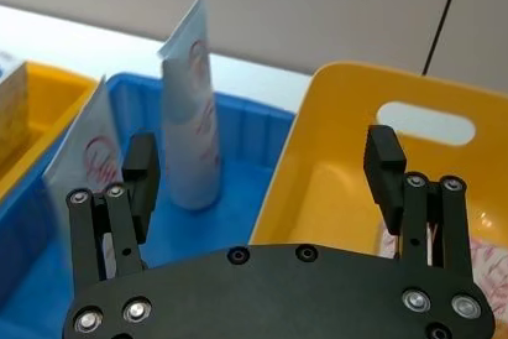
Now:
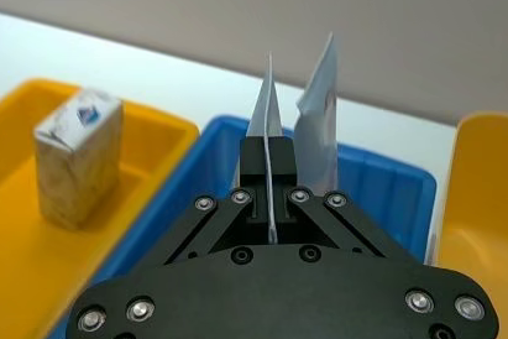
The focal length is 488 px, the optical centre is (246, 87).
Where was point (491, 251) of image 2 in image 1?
[353, 181]
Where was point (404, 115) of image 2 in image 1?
[296, 73]
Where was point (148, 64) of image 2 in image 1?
[63, 32]
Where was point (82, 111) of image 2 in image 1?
out of view
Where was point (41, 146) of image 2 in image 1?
out of view
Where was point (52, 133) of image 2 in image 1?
out of view
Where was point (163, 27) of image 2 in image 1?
out of view
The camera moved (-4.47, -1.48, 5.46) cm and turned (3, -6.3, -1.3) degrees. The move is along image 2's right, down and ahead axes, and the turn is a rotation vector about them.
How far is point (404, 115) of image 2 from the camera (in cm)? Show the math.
Same point in image 1: (296, 73)
Lens distortion: small
With the camera's turn undone = (296, 73) rotated by (-3, 6.3, 1.3) degrees = (351, 100)
Shift in x = 351 - 404 = -53 px
Pixels from centre = 351 - 246 = 105 px
Depth = (focal length · move right - pixels from centre · move ahead) / shift = (488 · (-4.47) - 105 · 5.46) / (-53) = (-2181.36 - 573.3) / (-53) = -2754.66 / (-53) = 52.0 cm
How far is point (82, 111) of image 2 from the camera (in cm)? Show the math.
Same point in image 1: out of view, so can't triangulate
Depth by eye ≈ 33.4 cm
